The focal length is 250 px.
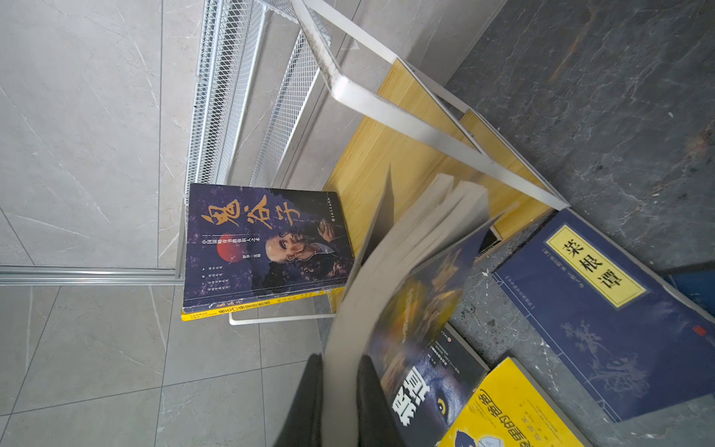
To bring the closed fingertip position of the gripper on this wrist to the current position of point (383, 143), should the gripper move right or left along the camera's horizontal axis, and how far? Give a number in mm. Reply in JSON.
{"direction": "right", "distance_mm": 56}

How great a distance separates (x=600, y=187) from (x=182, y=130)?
25.58 inches

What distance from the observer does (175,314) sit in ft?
2.465

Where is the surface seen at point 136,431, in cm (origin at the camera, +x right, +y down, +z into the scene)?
(-47.2, 44.9, 57.8)

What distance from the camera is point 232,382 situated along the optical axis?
28.34 inches

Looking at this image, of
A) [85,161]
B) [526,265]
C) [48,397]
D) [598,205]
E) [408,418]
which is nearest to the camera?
[408,418]

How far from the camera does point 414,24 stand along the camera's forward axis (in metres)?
0.437

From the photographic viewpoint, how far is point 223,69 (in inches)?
15.80

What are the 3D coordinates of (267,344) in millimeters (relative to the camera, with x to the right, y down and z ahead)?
(-243, 368, 823)

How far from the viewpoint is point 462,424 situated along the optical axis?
394 millimetres

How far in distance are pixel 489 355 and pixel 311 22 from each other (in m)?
0.459

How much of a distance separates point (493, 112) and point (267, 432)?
2.920ft

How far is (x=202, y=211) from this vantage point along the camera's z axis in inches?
12.70

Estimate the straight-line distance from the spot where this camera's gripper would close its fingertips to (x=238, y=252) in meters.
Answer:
0.262

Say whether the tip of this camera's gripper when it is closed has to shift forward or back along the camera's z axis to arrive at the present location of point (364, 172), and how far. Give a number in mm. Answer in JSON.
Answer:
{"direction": "forward", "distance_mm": 264}

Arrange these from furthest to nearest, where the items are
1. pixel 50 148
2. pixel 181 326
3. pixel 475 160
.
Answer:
pixel 181 326 > pixel 50 148 > pixel 475 160

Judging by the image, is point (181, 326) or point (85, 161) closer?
point (85, 161)

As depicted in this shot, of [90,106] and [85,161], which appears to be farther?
[85,161]

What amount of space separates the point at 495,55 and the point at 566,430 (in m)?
0.514

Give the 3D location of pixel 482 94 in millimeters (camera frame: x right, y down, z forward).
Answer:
(248, -214, 440)

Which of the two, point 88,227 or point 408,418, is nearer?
point 408,418

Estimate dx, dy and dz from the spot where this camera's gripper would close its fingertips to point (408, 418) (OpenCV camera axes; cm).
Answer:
(1.8, -0.5, -3.1)

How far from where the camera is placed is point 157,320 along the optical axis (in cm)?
72.2

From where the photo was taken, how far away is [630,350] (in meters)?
0.260

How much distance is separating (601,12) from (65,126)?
0.798m

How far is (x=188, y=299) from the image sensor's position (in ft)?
0.927

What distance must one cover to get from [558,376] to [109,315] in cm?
97.2
